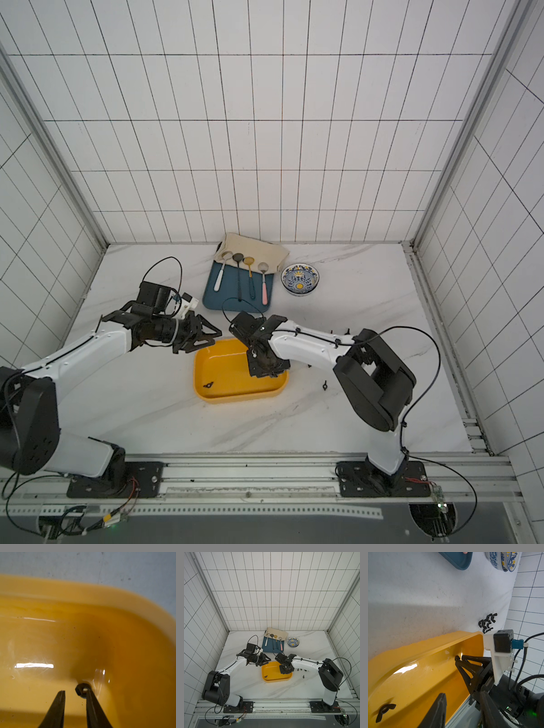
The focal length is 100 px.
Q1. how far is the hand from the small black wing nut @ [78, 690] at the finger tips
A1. 1.6 centimeters

